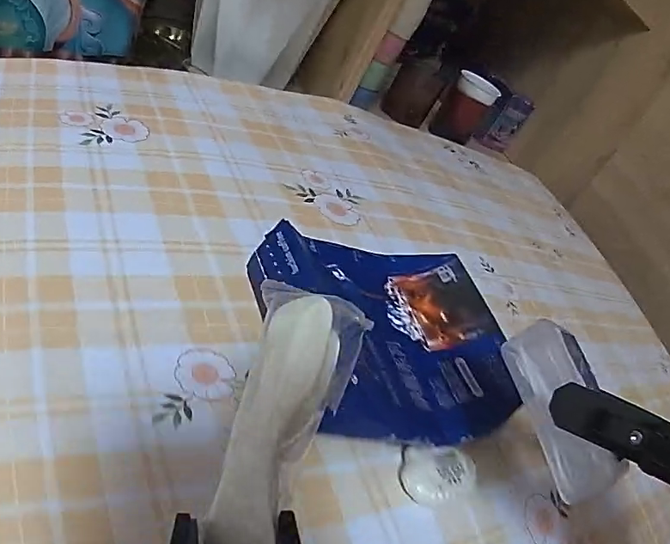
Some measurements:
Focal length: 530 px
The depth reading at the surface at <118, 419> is 20.9 centimetres.
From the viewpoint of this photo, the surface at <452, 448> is 27.5 centimetres away.
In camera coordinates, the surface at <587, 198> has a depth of 89.9 centimetres.
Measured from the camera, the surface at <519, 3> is 87.7 centimetres away.
